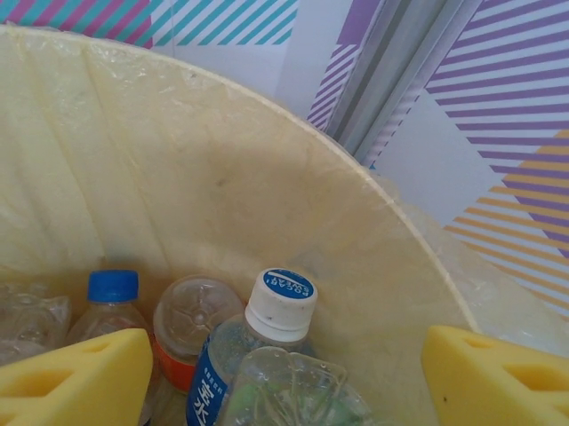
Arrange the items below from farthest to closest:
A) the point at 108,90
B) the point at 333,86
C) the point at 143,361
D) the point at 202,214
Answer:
the point at 333,86 > the point at 202,214 > the point at 108,90 > the point at 143,361

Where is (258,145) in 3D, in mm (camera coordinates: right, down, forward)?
(-9, -28, 144)

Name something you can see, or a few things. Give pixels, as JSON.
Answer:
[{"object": "white-capped blue-label bottle", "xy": [267, 324]}, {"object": "clear green-tinted bottle", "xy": [293, 390]}]

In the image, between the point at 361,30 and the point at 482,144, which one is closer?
the point at 482,144

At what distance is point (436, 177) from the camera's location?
0.264 m

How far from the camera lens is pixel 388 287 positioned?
12.8 centimetres

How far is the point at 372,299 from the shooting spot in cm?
13.7

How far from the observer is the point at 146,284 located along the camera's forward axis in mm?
255

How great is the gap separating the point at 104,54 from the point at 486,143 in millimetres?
220

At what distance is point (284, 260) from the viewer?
18.4 cm

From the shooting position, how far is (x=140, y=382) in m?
0.088

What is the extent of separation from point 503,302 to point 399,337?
0.139m

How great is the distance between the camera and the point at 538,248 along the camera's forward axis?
20.8 cm

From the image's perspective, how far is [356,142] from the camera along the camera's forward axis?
313mm

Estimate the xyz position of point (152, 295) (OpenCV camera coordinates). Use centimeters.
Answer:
(-9.4, 6.0, 25.7)

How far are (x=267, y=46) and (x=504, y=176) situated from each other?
174mm

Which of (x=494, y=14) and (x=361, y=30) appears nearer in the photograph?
(x=494, y=14)

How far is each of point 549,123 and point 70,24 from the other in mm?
260
